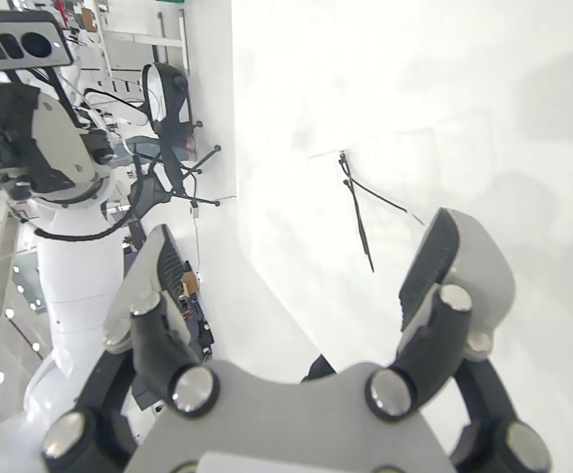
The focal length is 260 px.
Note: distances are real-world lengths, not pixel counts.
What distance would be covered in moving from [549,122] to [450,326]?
128mm

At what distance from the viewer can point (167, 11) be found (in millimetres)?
2232

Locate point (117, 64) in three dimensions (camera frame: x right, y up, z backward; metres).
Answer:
(-1.780, 1.822, -2.576)

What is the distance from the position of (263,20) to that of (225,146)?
1975mm

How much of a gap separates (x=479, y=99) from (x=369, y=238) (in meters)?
0.13

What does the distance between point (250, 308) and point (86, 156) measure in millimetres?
2605

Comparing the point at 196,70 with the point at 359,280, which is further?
the point at 196,70

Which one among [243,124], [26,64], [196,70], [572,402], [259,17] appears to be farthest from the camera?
[196,70]

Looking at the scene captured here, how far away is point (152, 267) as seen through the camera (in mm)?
97

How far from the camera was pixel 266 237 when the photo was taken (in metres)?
0.42

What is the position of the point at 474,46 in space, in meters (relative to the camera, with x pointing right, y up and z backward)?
(0.105, 0.106, -0.129)

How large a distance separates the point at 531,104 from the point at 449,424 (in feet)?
0.80

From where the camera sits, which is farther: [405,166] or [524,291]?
[405,166]

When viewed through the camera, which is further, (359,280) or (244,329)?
(244,329)

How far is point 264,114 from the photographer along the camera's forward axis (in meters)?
0.32

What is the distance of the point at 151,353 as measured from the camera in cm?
7.2

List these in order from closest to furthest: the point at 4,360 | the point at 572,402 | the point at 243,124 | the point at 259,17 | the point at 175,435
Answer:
the point at 175,435 < the point at 572,402 < the point at 259,17 < the point at 243,124 < the point at 4,360

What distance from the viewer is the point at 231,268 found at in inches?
111.21

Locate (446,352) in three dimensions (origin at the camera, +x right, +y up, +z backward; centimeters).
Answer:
(3.9, -2.8, -6.5)

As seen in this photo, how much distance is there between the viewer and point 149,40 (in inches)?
80.22

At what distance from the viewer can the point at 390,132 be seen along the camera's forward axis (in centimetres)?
18.6

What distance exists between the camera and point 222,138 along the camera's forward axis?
6.929ft

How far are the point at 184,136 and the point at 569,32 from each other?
291.8 cm
